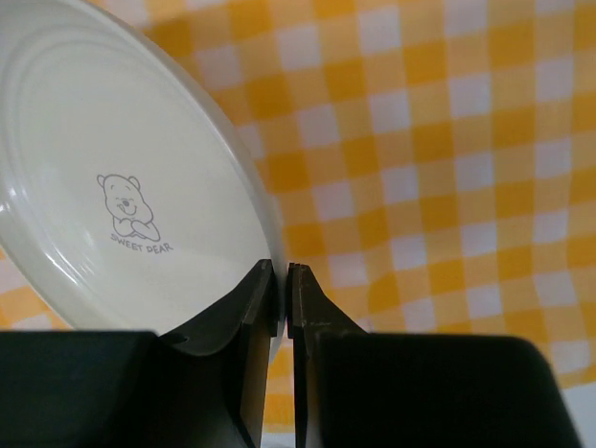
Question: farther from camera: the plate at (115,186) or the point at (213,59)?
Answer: It's the point at (213,59).

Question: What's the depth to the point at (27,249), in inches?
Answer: The depth is 8.0 in.

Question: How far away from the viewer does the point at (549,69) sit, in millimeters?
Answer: Roughly 238 mm.

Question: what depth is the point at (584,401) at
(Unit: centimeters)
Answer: That's 31.9 cm.

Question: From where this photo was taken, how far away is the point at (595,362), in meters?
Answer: It's 0.279 m away.

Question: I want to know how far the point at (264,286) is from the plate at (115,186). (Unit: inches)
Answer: 4.0 in

